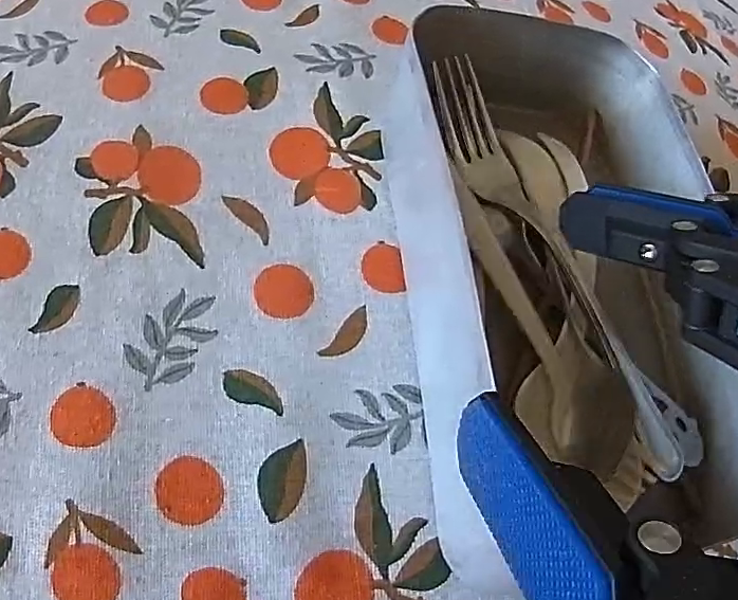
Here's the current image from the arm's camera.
the depth at the spot at pixel (23, 222)? Use a full sentence.
As far as I can tell, the spot at pixel (23, 222) is 20.9 cm from the camera.
What's the z-distance of the spot at pixel (68, 123) from the camera? Use a full sentence.
The spot at pixel (68, 123) has a depth from the camera of 23.3 cm.
Find the depth of the spot at pixel (251, 44). Use a full sentence.
The depth of the spot at pixel (251, 44) is 27.8 cm.
If I drew a straight line from the spot at pixel (251, 44) to the spot at pixel (23, 222), how long would it be? Use a full sentence.
Taking depth into account, the spot at pixel (251, 44) and the spot at pixel (23, 222) are 13.4 cm apart.
